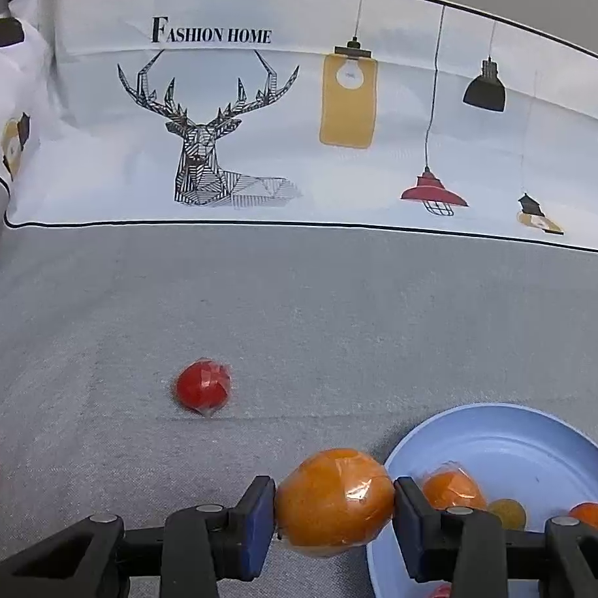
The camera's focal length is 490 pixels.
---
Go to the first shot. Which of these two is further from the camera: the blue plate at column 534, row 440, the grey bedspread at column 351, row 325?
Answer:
The grey bedspread
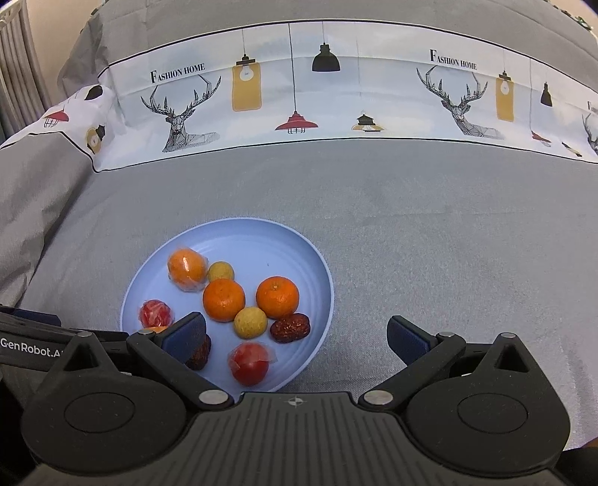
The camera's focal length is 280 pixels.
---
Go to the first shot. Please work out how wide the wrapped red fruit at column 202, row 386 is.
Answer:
3.4 cm
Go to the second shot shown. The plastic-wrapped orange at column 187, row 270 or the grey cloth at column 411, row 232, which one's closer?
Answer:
The plastic-wrapped orange
